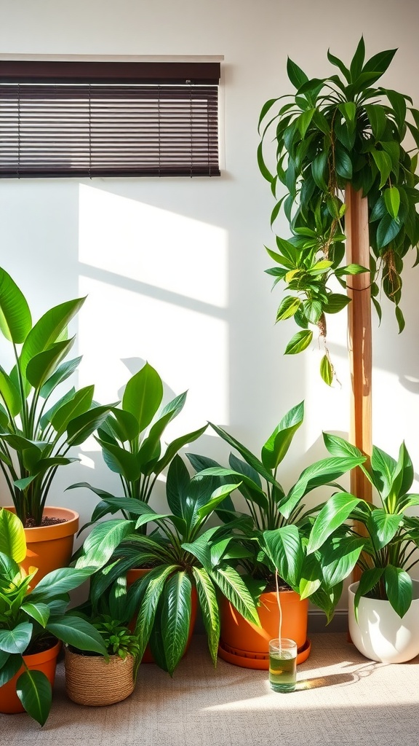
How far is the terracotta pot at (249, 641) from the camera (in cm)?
221.7
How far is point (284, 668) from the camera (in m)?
2.018
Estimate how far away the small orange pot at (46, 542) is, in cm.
213.5
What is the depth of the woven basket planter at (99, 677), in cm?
193.5
